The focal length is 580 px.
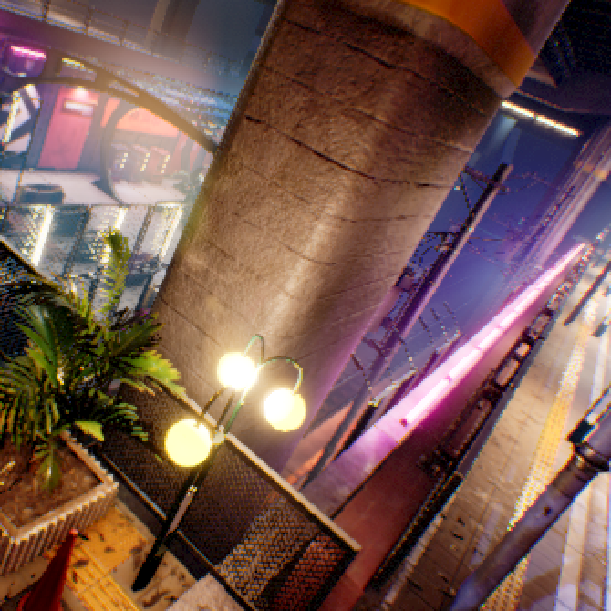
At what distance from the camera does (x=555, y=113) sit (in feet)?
111

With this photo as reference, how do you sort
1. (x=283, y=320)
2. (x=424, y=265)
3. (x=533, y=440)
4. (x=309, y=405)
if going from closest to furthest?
1. (x=283, y=320)
2. (x=309, y=405)
3. (x=533, y=440)
4. (x=424, y=265)

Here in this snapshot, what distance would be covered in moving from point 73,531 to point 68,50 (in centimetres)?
2790

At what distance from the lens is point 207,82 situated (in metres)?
35.8

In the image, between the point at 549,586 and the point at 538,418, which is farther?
the point at 538,418

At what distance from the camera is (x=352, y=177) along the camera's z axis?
15.4 feet

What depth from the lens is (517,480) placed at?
9.72 meters

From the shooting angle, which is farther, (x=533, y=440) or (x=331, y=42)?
(x=533, y=440)

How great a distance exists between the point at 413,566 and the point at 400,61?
17.1 ft

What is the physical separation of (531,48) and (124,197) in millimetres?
27743

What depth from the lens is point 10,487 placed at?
13.5 feet

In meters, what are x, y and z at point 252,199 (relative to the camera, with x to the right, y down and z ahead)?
(-0.49, -0.93, 5.06)

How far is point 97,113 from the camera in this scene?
29572mm

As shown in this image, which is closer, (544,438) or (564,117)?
(544,438)

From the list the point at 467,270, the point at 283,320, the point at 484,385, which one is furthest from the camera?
the point at 467,270

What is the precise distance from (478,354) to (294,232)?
9.47m

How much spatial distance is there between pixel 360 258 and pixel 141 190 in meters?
30.1

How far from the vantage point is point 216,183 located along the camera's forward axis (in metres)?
5.19

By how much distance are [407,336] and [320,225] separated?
3138 centimetres

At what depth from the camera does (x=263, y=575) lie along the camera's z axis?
5221 mm

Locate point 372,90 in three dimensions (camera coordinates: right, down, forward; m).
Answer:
(0.47, -1.63, 4.49)

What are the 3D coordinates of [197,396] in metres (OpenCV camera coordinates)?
(-1.08, 0.88, 5.63)

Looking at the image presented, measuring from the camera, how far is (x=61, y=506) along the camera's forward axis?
4.23 meters
